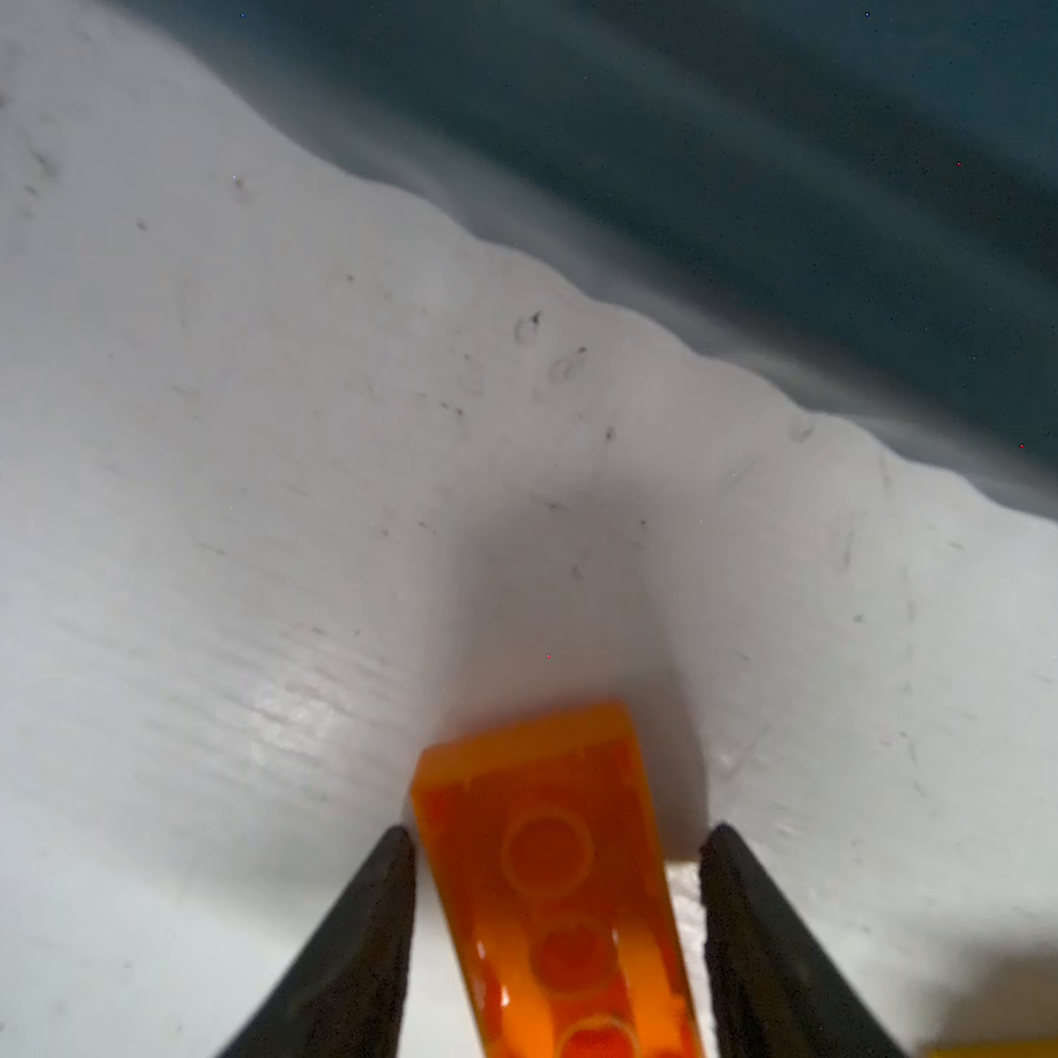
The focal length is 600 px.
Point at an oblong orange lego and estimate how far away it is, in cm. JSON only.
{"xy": [607, 967], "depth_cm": 8.4}
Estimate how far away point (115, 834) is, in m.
0.093
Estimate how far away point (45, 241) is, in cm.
8.1
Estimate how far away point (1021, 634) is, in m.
0.096
